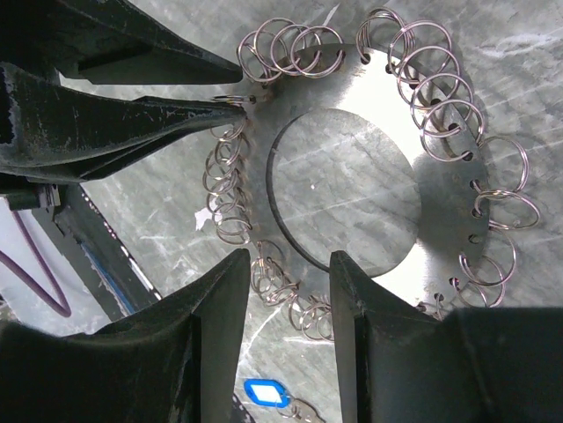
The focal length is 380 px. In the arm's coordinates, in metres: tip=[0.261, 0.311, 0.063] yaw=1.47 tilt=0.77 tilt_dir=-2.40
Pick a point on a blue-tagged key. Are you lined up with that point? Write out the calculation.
Blue-tagged key: pixel (265, 389)
Going straight down, the gripper lands at: (354, 215)
Offset right in the picture ≈ -0.067 m
Offset up in the picture ≈ -0.158 m
Picture right, in the arm's axes = (cos(yaw), sin(yaw)) = (cos(1.47), sin(1.47)) = (0.101, 0.995)
Picture up, in the arm's axes = (-sin(yaw), cos(yaw)) = (-0.995, 0.101)
Move = offset right * picture right + offset up * picture up = -0.067 * (0.101, 0.995) + (-0.158) * (-0.995, 0.101) = (0.150, -0.083) m
Goal = tip + move = (0.261, 0.311) + (0.150, -0.083) = (0.411, 0.228) m
Distance to move = sqrt(0.150^2 + (-0.083)^2) = 0.171 m
Lined up (within 0.02 m)? 0.171 >= 0.02, so no
